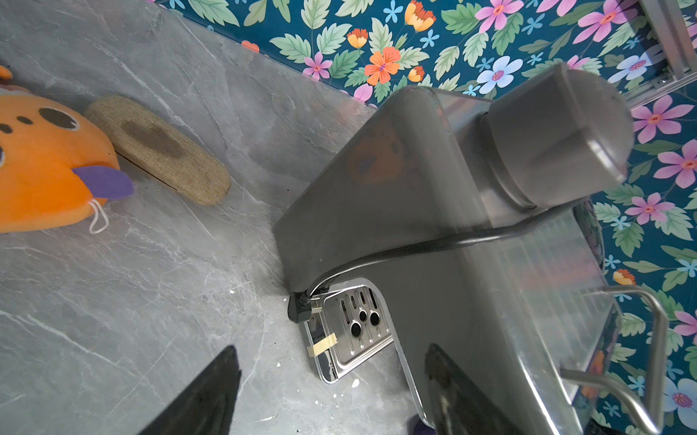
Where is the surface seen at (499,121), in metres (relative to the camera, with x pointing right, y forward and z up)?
(0.096, 0.143, 0.054)

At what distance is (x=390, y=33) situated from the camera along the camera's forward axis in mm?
453

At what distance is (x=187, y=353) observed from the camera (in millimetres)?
264

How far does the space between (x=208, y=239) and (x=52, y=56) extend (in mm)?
270

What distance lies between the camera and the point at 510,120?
0.139m

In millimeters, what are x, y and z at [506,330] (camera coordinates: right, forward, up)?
(82, 117, -51)

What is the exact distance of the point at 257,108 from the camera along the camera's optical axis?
414mm

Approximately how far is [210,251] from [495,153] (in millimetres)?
310

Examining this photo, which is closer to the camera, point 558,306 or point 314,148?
point 558,306

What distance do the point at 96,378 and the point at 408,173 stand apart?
0.322 m

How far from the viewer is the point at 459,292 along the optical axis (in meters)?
0.130

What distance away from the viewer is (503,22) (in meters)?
0.448

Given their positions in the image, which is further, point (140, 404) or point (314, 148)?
point (314, 148)

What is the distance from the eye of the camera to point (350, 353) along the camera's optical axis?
1.033 ft

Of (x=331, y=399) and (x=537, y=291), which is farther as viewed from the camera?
(x=331, y=399)

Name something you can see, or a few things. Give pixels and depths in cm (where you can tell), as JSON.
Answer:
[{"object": "orange plush", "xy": [46, 165]}, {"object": "silver coffee machine", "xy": [414, 211], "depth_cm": 14.5}]

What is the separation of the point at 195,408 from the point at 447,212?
0.127 meters

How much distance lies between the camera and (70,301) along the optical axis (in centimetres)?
23.2
